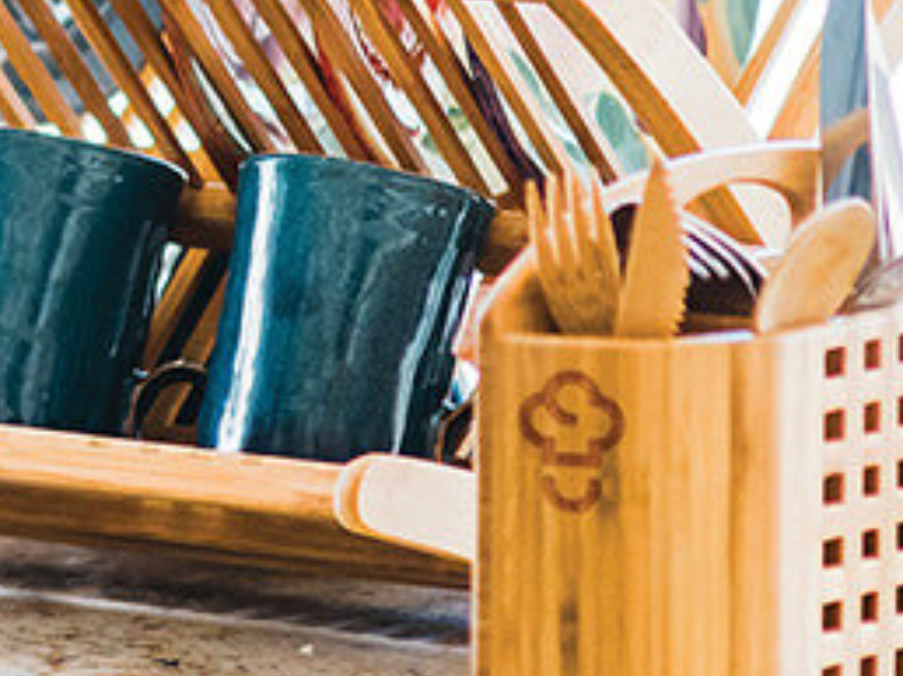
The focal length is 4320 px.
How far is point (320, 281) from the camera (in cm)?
144.1
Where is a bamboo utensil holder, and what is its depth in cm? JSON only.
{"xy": [764, 530], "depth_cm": 128.2}
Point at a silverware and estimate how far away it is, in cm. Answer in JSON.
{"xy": [866, 127], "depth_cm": 134.0}
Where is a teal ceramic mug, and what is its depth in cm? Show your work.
Position in the image: (334, 313)
Opposite edges: (243, 450), (425, 180)
Size in pixels = sqrt((425 - 243)**2 + (450 - 180)**2) = 326 px
Physical size ~ 10.8 cm
Depth = focal length * physical size / size in pixels = 4320 * 10.8 / 326 = 143.1 cm
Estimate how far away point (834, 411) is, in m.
1.308
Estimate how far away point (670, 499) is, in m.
1.276
